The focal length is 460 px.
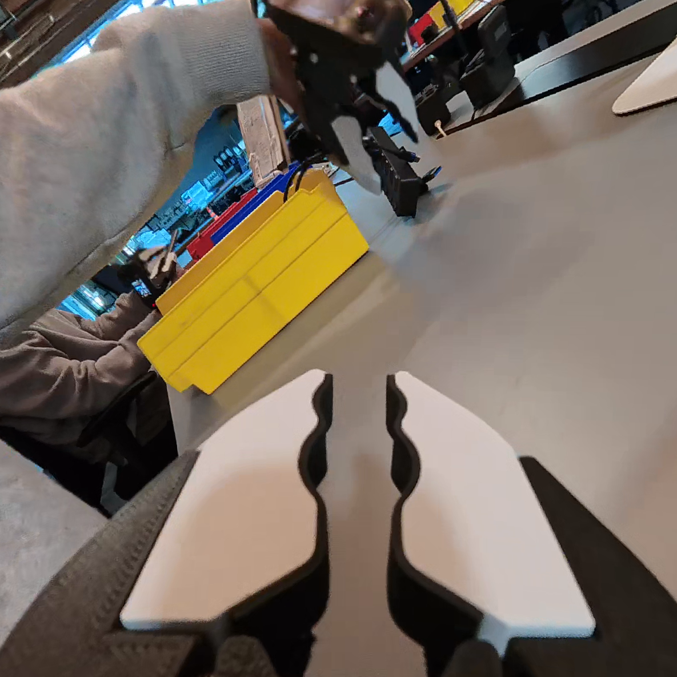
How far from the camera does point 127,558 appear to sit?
0.230ft

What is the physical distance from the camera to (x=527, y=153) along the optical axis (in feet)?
1.542

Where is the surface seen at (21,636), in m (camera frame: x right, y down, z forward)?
(-0.042, 0.040, 0.059)

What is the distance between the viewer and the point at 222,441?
9.8 centimetres

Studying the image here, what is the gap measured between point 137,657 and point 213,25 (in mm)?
477

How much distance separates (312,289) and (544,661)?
1.704ft

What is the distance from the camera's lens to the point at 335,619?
0.194 meters

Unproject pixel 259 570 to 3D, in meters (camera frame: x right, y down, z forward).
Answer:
(-0.012, 0.036, 0.067)

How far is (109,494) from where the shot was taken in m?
1.223

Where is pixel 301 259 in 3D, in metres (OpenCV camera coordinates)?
(-0.041, -0.085, 0.547)

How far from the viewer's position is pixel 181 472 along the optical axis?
88 millimetres

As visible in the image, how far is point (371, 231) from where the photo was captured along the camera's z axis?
633 mm

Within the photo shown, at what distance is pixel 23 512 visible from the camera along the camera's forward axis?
0.290 meters

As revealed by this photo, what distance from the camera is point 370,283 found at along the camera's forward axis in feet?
1.607
